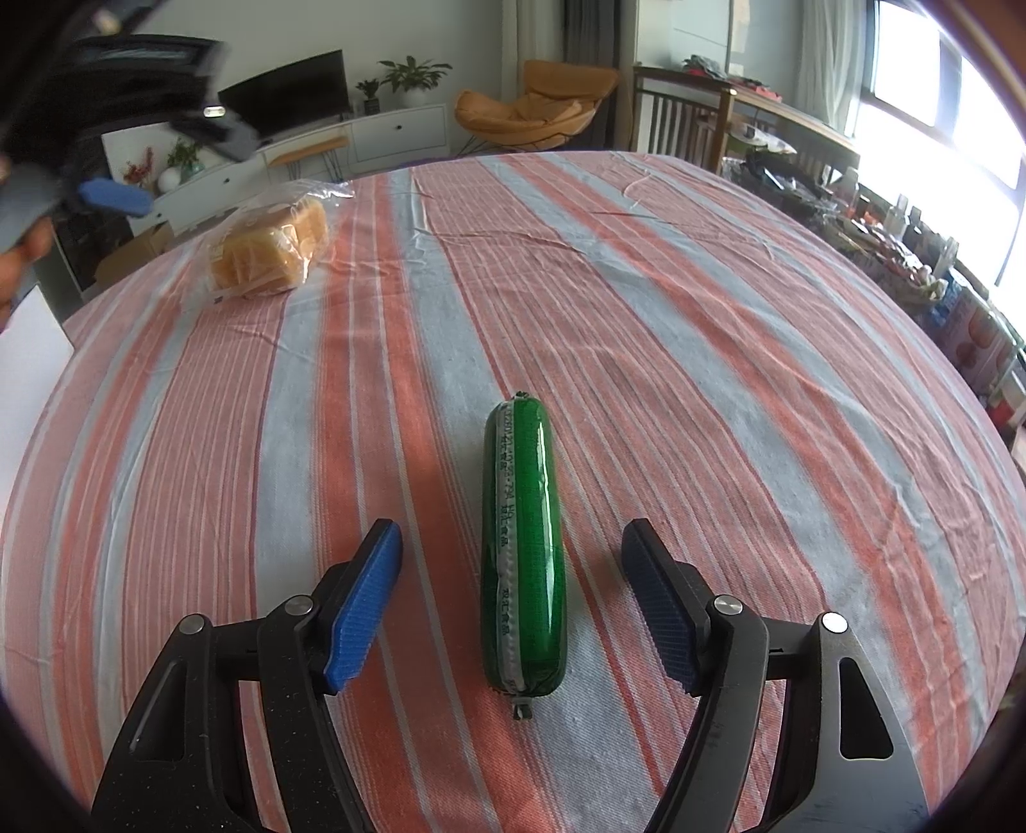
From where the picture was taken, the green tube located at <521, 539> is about 9.9 centimeters away.
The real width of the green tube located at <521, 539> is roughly 2.1 centimeters.
